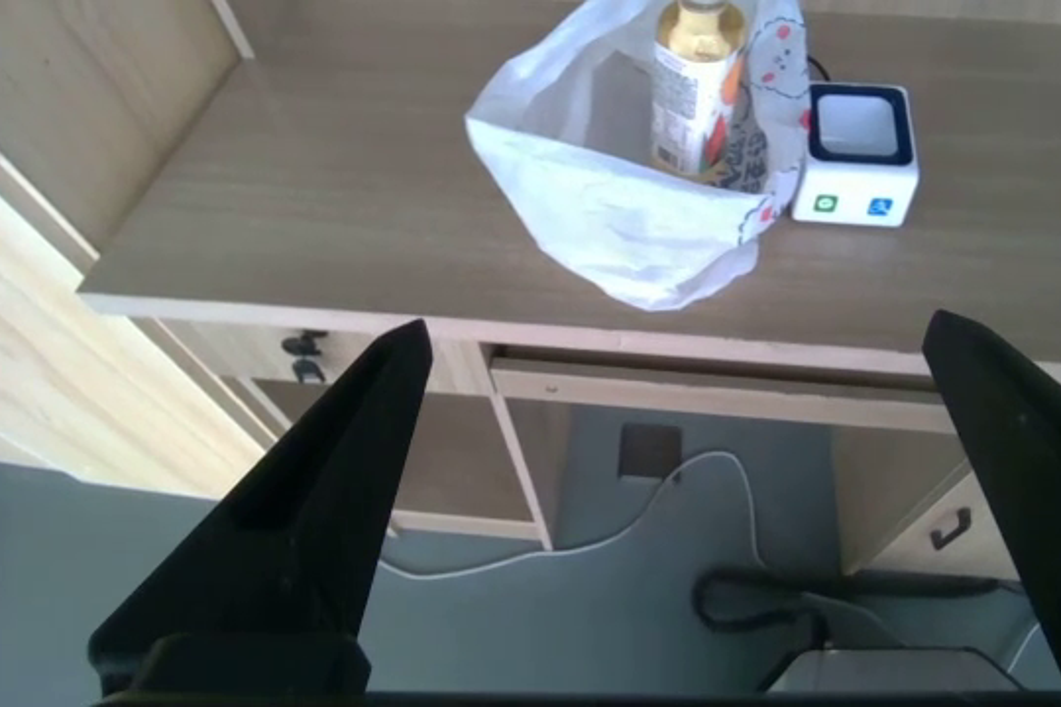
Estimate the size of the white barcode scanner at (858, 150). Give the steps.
Real size ≈ 12.1 cm
Endpoints: (853, 223), (864, 85)
Size in pixels = √((864 - 853)² + (223 - 85)²) = 138 px
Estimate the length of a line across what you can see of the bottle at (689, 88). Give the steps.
Real size ≈ 6.8 cm
Endpoints: (653, 84), (736, 94)
Size in pixels = √((736 - 653)² + (94 - 84)²) = 84 px
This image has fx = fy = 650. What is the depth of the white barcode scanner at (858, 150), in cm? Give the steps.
Depth = focal length · real size / size in pixels = 650 · 12.1 / 138 = 57.0 cm
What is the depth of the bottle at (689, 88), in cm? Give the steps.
Depth = focal length · real size / size in pixels = 650 · 6.8 / 84 = 52.6 cm
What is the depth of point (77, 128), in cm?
53.9
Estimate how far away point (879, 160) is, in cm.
52.3
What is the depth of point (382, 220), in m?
0.566
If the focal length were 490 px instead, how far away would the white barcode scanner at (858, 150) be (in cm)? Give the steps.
Depth = focal length · real size / size in pixels = 490 · 12.1 / 138 = 43.0 cm
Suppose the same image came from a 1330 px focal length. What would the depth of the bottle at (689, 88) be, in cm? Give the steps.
Depth = focal length · real size / size in pixels = 1330 · 6.8 / 84 = 107.7 cm
